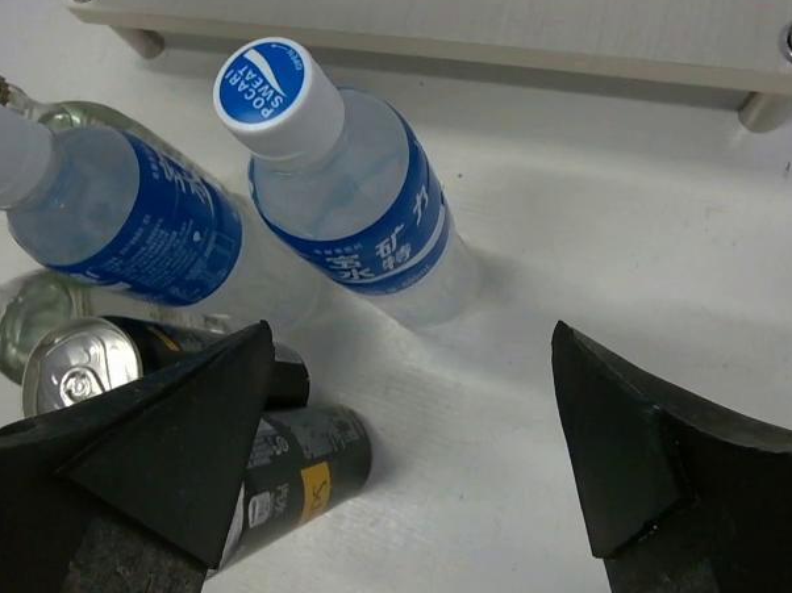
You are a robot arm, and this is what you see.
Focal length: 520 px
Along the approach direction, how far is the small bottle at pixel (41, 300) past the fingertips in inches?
Approximately 2 inches
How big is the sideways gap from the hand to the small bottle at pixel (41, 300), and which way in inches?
Left by 6 inches
